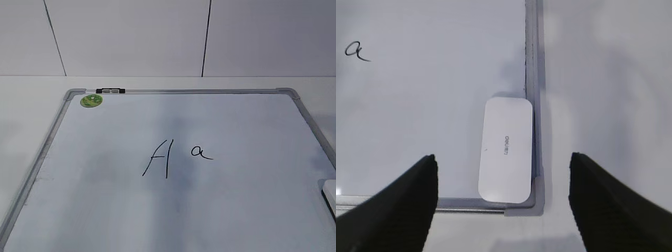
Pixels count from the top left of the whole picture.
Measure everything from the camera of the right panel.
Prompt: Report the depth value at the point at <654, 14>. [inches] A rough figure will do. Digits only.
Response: 16

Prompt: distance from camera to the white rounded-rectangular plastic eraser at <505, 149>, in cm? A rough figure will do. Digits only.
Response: 31

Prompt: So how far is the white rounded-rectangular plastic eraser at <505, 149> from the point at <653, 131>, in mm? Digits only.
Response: 210

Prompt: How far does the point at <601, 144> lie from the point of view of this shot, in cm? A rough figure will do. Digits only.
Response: 35

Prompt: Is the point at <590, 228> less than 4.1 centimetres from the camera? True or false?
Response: false

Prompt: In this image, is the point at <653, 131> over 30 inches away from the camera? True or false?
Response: false

